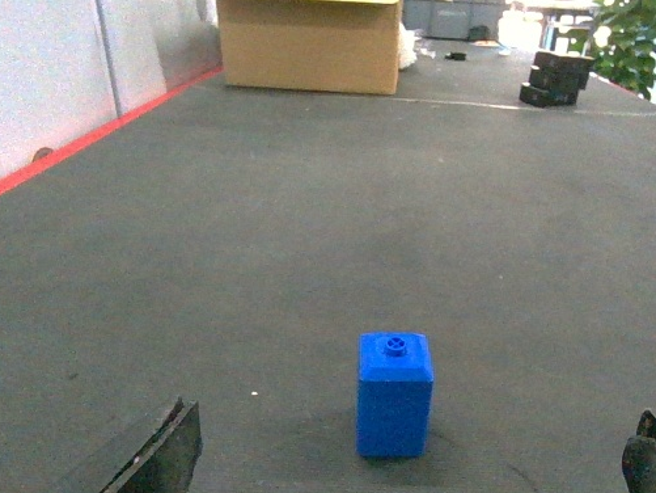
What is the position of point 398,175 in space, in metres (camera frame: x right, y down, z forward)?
(0.114, -0.115, 0.852)

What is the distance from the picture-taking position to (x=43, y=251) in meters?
0.611

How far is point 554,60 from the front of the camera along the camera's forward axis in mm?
1297

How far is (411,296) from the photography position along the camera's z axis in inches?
20.45

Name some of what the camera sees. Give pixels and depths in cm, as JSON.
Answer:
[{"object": "small bright-blue plastic block", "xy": [396, 396], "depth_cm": 31.3}]

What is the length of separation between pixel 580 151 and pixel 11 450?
1007mm

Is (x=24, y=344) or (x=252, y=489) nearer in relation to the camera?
(x=252, y=489)

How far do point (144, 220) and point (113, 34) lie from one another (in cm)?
63.0

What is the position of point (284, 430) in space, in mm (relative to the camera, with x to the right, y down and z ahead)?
(-30, 129, 363)

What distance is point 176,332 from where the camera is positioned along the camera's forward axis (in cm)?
47.0

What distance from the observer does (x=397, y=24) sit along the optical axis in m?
1.304

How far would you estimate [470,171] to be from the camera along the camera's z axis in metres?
0.882

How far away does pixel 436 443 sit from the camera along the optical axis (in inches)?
13.67

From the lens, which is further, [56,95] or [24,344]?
[56,95]

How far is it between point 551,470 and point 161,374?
29.6cm

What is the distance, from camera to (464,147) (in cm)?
100.2

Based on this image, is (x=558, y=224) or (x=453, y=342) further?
(x=558, y=224)

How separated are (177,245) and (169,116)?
634mm
